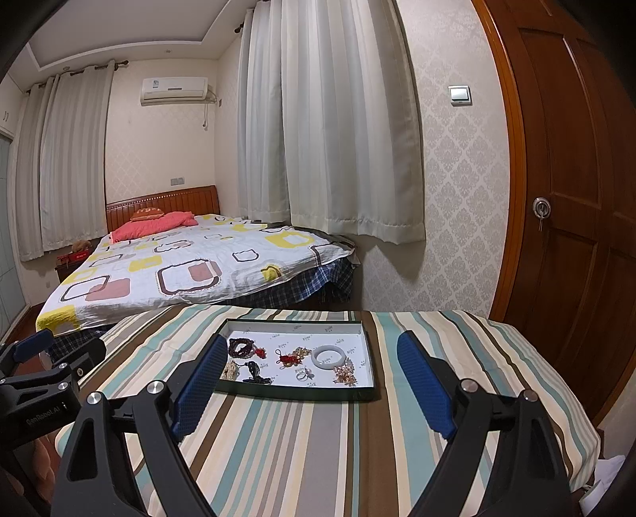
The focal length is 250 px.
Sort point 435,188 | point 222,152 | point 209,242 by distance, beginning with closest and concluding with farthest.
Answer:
1. point 435,188
2. point 209,242
3. point 222,152

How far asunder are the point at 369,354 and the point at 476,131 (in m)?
0.829

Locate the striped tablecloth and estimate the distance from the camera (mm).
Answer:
(318, 449), 276 mm

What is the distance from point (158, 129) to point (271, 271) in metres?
2.524

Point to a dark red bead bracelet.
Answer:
(243, 347)

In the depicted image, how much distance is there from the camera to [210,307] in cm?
72.8

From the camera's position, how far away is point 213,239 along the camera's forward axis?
1.375 metres

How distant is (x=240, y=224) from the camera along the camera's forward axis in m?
1.829

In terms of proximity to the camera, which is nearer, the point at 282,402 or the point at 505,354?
the point at 282,402

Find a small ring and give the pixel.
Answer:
[304,375]

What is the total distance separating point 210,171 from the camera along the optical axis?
2646mm

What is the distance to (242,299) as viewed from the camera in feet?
3.021

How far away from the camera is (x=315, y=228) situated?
1288mm

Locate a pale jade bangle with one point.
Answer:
(328, 356)

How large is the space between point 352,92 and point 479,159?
645 millimetres

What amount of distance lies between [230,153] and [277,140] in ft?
3.932

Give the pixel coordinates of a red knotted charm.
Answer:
[287,359]

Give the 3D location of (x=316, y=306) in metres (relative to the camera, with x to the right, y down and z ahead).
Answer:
(0.026, 0.166, 1.186)

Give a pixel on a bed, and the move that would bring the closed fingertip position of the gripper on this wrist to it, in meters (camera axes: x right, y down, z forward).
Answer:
[191, 271], offset (-0.484, -0.044, 0.775)

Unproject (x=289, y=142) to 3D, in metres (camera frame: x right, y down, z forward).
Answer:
(-0.121, -0.737, 1.244)

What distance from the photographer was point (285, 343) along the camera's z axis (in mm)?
527

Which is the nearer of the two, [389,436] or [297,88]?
[389,436]

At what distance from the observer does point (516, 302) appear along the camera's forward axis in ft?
2.113
